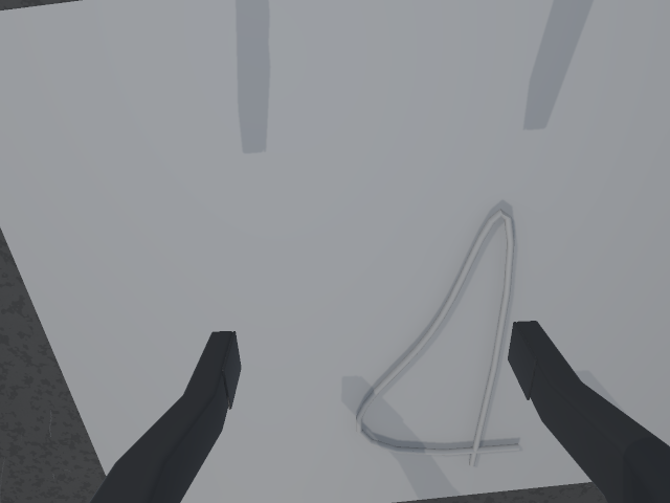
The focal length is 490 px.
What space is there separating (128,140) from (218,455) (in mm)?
161

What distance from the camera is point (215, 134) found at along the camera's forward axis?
18.5cm

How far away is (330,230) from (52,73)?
0.12 m

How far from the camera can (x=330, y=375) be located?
0.763 feet

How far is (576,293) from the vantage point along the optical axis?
21.8 centimetres

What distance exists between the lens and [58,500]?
26.2cm

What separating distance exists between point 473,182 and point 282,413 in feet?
0.46

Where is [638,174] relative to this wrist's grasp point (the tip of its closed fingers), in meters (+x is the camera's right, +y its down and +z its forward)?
(0.107, -0.063, 0.025)

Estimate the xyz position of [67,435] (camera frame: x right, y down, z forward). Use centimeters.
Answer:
(-13.2, 9.1, 24.3)

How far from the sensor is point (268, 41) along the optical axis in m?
0.17

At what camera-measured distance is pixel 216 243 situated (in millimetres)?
203

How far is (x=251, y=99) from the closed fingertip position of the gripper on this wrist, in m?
0.10

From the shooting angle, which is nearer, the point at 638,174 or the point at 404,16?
the point at 404,16

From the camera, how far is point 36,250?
0.20m

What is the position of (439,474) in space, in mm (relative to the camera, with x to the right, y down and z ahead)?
(55, 118, 261)

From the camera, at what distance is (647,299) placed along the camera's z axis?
22.0 centimetres

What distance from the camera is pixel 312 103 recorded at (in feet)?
0.59

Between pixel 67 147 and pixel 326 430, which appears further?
pixel 326 430

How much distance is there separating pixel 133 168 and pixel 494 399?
0.638 ft

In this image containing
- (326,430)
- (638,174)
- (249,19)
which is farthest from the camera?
(326,430)

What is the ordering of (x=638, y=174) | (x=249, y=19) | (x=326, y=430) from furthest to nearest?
(x=326, y=430) > (x=638, y=174) > (x=249, y=19)

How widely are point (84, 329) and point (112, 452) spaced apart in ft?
0.24

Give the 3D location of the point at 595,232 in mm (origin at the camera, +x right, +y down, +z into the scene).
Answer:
(109, -8, 206)

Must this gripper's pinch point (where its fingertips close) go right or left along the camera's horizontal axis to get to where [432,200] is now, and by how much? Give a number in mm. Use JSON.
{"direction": "right", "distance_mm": 26}

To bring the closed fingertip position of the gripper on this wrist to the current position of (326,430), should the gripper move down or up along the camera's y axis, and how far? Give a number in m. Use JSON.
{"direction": "down", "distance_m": 0.057}

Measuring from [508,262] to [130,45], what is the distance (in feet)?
0.55
